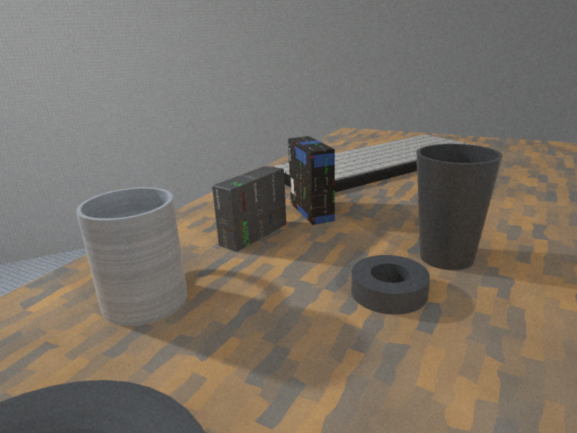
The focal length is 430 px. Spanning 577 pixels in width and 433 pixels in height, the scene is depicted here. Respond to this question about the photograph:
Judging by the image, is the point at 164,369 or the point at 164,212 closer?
the point at 164,369

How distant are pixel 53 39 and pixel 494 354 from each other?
8.195 feet

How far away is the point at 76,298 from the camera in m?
0.378

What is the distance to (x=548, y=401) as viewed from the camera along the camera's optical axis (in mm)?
253

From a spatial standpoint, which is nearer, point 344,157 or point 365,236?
point 365,236

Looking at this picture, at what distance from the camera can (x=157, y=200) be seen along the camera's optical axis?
36.7 centimetres

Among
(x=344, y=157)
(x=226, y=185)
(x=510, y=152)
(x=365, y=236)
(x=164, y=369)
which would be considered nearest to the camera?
(x=164, y=369)

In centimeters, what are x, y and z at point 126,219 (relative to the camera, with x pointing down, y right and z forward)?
(0.2, -11.4, 30.6)

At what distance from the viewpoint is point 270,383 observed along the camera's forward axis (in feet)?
0.907

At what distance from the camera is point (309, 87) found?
2.798 m

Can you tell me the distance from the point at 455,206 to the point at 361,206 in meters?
0.193

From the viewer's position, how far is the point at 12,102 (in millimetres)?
2199

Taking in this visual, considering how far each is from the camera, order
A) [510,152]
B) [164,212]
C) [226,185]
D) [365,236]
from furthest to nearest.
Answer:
[510,152], [365,236], [226,185], [164,212]

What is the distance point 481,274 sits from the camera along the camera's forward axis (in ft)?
1.266

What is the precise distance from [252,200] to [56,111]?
225.2 cm

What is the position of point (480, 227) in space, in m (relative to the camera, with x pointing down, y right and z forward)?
(0.010, 0.170, 0.380)

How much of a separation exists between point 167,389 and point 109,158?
2.427 metres

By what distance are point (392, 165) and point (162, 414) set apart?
51.0 cm

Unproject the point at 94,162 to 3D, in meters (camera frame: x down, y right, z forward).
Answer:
(-0.304, -1.092, 2.446)

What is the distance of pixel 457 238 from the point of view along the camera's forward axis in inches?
14.90

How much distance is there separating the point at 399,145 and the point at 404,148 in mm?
23

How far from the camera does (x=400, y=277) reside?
373mm
